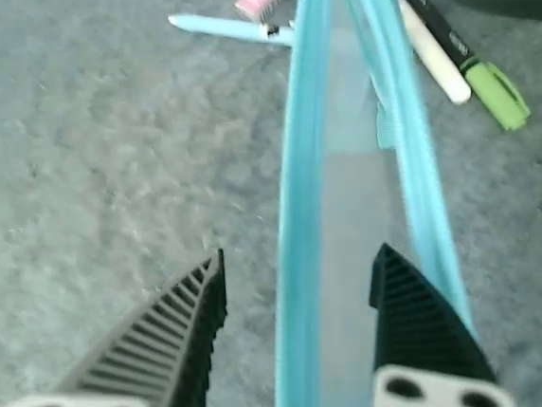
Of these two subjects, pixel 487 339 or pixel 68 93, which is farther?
pixel 68 93

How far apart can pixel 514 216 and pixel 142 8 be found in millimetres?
253

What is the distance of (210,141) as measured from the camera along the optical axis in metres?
0.253

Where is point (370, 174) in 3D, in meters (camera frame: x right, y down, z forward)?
(0.051, -0.015, 0.219)

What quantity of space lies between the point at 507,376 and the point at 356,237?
0.093 meters

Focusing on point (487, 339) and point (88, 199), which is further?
point (88, 199)

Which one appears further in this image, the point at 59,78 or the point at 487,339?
the point at 59,78

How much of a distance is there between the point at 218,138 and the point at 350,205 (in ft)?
0.293

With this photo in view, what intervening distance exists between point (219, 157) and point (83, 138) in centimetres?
9.3

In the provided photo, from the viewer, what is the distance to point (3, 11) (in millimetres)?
312

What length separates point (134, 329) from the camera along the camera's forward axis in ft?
0.312

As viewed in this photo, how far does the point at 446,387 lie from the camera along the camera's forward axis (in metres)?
0.076

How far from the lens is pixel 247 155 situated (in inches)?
9.70

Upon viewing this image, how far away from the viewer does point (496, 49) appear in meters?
0.226

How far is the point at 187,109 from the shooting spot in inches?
10.25

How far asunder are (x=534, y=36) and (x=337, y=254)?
15.2cm

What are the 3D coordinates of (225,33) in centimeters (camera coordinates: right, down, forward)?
(-2.8, -10.5, 26.4)

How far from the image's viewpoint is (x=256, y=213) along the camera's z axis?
9.40 inches

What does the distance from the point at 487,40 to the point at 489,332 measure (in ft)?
0.490

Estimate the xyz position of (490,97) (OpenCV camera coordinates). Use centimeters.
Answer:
(11.2, -5.4, 22.0)

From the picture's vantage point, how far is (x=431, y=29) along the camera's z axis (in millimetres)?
235
